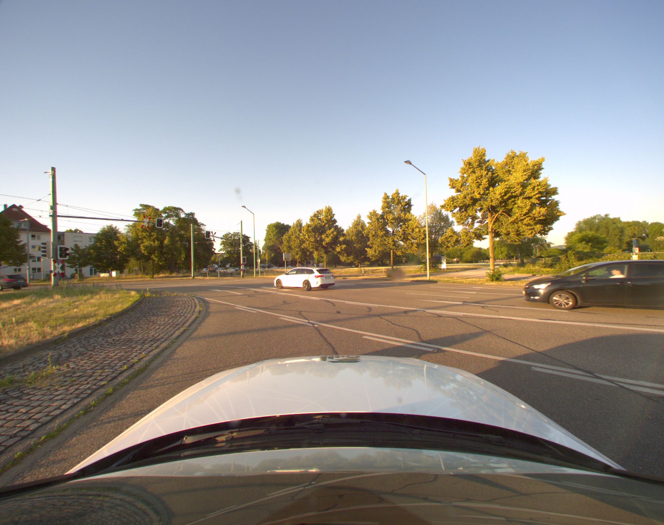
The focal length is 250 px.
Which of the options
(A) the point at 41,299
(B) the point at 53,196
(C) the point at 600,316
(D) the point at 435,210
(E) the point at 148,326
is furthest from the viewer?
(D) the point at 435,210

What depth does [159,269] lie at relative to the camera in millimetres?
56307

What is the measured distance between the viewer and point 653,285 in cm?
716

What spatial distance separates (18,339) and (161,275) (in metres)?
51.1

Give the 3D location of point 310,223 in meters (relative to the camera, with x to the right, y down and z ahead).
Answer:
(-3.53, -4.96, 33.30)

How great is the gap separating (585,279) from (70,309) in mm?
16758

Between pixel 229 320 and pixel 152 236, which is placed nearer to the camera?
pixel 229 320

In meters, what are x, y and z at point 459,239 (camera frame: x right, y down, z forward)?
(10.56, -1.86, 21.40)

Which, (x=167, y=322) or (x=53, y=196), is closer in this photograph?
(x=167, y=322)

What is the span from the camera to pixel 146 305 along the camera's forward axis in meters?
9.56

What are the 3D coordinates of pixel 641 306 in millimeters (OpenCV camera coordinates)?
(8974, 1326, 7303)

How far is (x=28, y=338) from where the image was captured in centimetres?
478

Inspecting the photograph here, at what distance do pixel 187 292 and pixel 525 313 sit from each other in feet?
56.1

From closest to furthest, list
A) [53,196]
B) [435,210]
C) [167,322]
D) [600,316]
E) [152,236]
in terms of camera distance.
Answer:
[167,322]
[600,316]
[53,196]
[435,210]
[152,236]

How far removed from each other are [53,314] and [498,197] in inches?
866

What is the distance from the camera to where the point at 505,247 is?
151 feet

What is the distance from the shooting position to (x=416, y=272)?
106ft

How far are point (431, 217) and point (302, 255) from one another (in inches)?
904

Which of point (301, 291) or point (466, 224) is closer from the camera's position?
point (301, 291)

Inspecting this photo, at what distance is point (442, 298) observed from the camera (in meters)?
11.0

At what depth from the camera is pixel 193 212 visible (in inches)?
2019

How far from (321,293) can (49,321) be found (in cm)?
983

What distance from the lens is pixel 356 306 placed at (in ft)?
29.8
